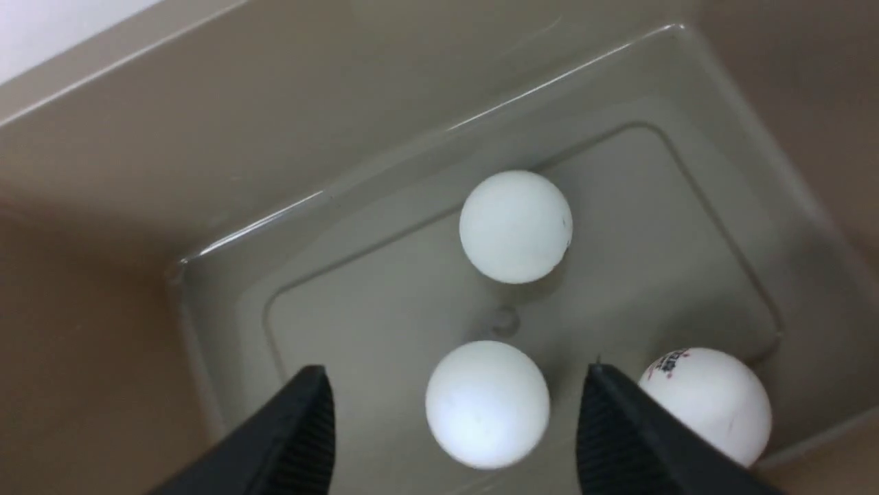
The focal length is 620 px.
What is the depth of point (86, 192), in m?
0.208
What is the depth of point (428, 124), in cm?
25.4
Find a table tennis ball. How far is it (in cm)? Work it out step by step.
Position in the image: (517, 224)
Endpoints: (490, 277), (540, 176)
Span in pixels = sqrt((540 - 490)**2 + (277 - 176)**2) = 113 px
Actual span ~ 3.9 cm
Depth = focal length * actual span / span in pixels = 620 * 3.9 / 113 = 21.4 cm
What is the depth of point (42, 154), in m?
0.188
